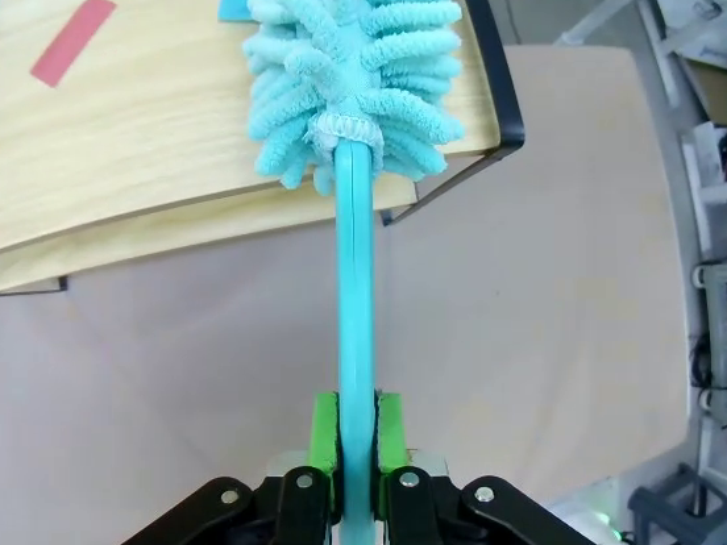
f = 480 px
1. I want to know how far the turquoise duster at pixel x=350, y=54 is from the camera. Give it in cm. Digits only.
12.5
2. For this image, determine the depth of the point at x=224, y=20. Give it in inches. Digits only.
7.5
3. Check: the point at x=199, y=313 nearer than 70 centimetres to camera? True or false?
true
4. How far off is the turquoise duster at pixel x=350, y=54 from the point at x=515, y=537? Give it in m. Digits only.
0.128
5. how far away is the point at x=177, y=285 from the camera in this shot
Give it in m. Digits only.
0.519
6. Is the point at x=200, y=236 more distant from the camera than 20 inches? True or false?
false
